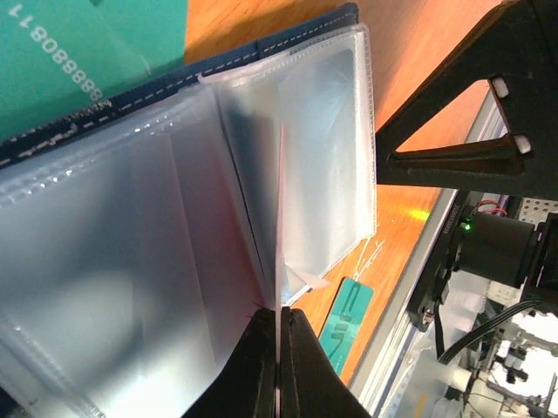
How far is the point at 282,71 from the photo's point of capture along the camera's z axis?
0.097 metres

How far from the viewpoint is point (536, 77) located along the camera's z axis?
10.1 centimetres

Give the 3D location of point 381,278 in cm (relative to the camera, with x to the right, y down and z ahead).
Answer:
(7.3, 5.0, 23.8)

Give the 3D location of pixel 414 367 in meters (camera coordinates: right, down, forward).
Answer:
(0.149, 0.173, 0.364)

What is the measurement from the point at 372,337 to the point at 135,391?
22.3 centimetres

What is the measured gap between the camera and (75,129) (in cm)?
6.7

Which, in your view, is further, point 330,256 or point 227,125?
point 330,256

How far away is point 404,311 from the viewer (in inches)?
11.83

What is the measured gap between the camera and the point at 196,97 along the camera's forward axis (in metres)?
0.079

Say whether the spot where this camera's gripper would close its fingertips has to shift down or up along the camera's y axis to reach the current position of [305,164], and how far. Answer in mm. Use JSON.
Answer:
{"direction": "up", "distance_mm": 48}

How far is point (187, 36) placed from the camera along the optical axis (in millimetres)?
84

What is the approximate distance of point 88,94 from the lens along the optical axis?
0.228ft

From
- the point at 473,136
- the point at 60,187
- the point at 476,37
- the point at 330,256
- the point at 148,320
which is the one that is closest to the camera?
the point at 60,187

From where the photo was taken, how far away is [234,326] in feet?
0.365

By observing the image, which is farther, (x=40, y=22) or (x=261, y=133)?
(x=261, y=133)

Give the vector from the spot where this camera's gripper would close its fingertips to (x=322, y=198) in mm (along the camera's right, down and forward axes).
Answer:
(17, -37, 35)

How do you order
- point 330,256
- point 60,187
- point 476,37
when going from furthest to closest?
point 330,256 → point 476,37 → point 60,187

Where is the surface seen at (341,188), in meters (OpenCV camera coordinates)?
(0.026, -0.007, 0.138)

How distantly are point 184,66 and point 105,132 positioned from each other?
0.094 ft

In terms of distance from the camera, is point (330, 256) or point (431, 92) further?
point (330, 256)

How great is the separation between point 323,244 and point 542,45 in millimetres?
95

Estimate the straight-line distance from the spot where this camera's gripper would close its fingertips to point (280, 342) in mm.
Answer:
21

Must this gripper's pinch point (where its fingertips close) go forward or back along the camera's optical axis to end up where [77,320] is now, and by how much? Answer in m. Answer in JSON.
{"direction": "back", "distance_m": 0.027}

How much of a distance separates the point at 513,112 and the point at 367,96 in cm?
4.8

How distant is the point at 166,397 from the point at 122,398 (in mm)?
15

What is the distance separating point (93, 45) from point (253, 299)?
0.085 m

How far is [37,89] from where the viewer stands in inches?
2.47
